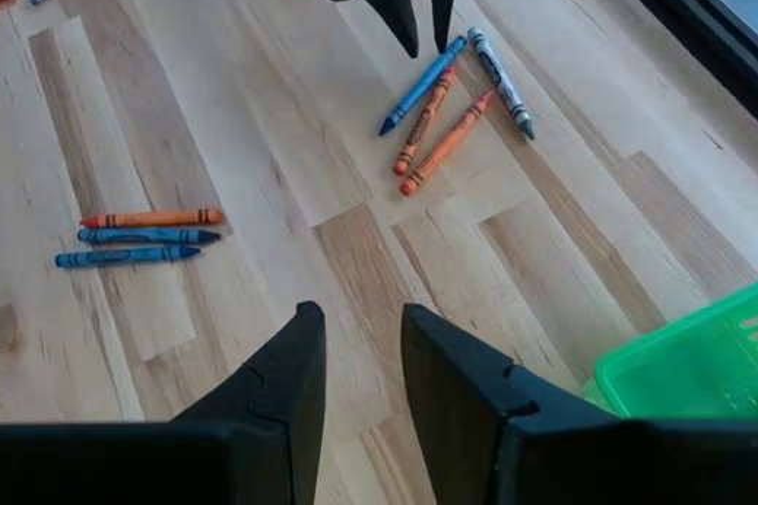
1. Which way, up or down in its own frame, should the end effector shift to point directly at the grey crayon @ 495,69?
Up
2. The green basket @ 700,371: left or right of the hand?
Right
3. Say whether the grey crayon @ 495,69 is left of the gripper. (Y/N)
N
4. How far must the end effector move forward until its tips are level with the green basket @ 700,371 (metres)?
0.111 metres
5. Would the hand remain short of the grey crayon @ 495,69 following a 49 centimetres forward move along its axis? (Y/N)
N
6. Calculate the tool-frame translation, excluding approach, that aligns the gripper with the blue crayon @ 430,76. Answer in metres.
Right: 0.059 metres; up: 0.049 metres
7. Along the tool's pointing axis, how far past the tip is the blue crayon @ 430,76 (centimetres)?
23.8 centimetres
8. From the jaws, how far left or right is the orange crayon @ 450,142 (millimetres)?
Right: 68 millimetres
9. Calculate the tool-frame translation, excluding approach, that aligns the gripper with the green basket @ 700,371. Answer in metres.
Right: 0.187 metres; down: 0.094 metres
